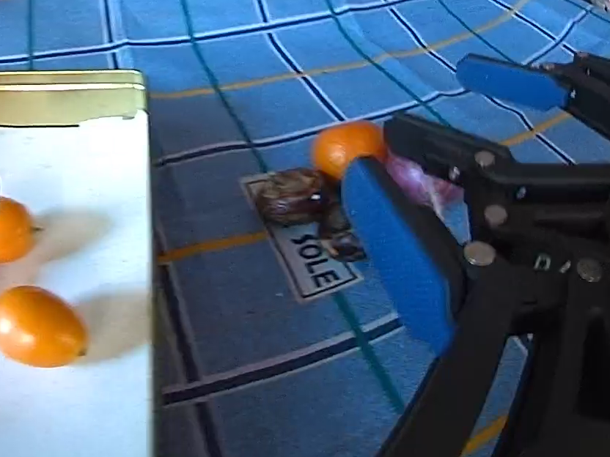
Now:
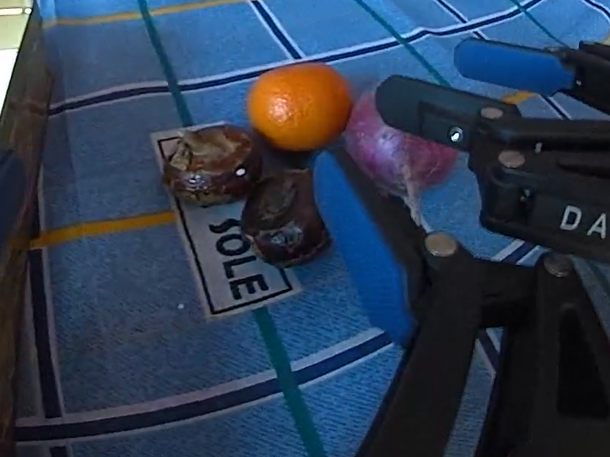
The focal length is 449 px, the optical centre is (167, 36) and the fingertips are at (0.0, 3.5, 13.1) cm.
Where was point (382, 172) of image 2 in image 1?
[413, 191]
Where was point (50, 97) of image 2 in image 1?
[154, 154]
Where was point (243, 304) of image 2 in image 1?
[323, 290]
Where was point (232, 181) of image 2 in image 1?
[310, 203]
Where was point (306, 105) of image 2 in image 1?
[358, 148]
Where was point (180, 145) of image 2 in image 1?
[268, 183]
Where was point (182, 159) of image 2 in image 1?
[273, 191]
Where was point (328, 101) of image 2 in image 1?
[373, 145]
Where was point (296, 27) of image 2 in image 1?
[339, 97]
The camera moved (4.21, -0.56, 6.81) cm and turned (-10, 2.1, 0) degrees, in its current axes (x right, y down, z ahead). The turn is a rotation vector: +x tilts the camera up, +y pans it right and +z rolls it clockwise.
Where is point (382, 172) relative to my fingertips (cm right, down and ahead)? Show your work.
Same point in image 1: (413, 191)
Lens distortion: too large to triangulate
Depth by eye ≈ 15.8 cm
Right of the camera ≈ 8.5 cm
Down from the camera ≈ 5.4 cm
From the fingertips = (right, down, depth) − fingertips = (8.5, 5.4, 15.8) − (0.0, 3.5, 13.1) = (8.5, 1.9, 2.7) cm
If I closed now, would that point be between the fingertips? no
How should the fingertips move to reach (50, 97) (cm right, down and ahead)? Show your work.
Same point in image 1: (154, 154)
Lens distortion: small
Without the rotation = (154, 154) rotated by (10, -2.1, 0) degrees = (138, 73)
Parallax in x = 138 − 50 = 88 px
Pixels from centre = 138 − 167 = -29 px
Depth = (focal length × move right − pixels from centre × move ahead) ÷ parallax = (449 × 4.21 − (-29) × 6.81) ÷ 88 = (1890.29 − (-197.49)) ÷ 88 = 2087.78 ÷ 88 = 23.7 cm
Right of the camera ≈ -6.4 cm
Down from the camera ≈ 3.3 cm
From the fingertips = (right, down, depth) − fingertips = (-6.4, 3.3, 23.7) − (0.0, 3.5, 13.1) = (-6.4, -0.2, 10.6) cm
If I closed now, would that point be between the fingertips? no
